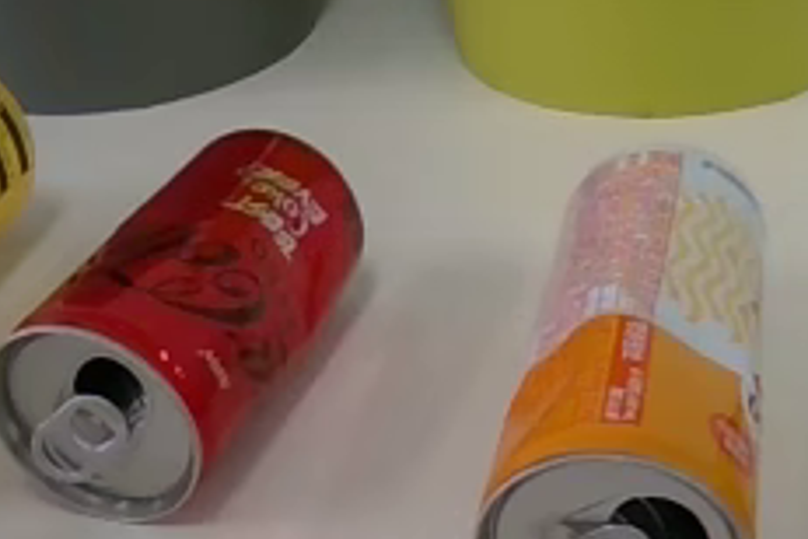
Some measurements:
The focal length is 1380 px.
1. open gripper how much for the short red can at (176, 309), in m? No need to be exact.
approximately 0.05m
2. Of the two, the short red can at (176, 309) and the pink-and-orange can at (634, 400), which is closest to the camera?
the pink-and-orange can
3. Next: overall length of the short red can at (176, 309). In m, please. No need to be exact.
approximately 0.11m
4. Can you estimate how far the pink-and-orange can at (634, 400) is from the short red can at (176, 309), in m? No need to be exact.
approximately 0.11m
